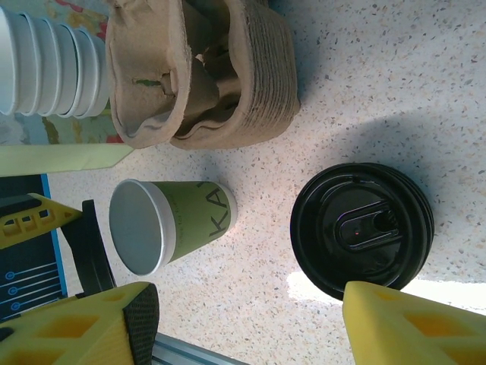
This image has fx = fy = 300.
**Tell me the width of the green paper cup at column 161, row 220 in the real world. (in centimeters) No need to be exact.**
Approx. 7cm

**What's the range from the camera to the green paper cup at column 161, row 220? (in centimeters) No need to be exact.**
Approx. 24cm

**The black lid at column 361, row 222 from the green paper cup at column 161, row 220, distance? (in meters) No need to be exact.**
Approx. 0.15m

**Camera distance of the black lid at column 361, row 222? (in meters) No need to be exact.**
Approx. 0.20m

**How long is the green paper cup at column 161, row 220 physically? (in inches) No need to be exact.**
Approx. 5in

